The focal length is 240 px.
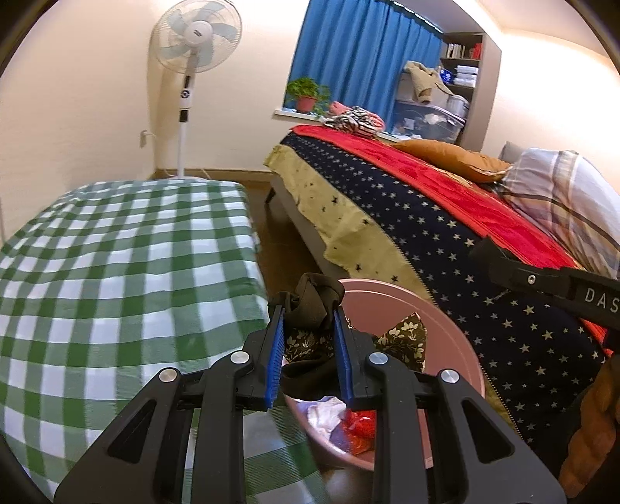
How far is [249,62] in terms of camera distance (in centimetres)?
104.7

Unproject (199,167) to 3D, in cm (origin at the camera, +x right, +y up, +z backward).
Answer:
(-70.0, 54.4, -133.0)

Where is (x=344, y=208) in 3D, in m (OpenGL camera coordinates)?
(0.077, 0.098, -0.517)

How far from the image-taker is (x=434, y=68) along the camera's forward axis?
1797mm

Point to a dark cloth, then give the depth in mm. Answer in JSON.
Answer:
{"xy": [316, 301], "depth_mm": 108}

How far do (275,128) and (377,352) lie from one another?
1.572 m

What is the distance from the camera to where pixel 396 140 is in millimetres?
1743

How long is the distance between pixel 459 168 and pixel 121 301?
3.013 ft

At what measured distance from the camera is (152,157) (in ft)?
3.646

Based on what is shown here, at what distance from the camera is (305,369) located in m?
0.103

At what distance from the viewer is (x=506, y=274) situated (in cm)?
11.9

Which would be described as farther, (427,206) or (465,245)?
(427,206)

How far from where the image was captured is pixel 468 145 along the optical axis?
1905mm

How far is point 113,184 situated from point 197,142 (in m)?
1.034

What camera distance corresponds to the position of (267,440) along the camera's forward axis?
12.0 centimetres

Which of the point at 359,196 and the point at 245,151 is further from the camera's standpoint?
the point at 245,151

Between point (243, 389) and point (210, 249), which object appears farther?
point (210, 249)

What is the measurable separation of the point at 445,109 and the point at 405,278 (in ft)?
8.108
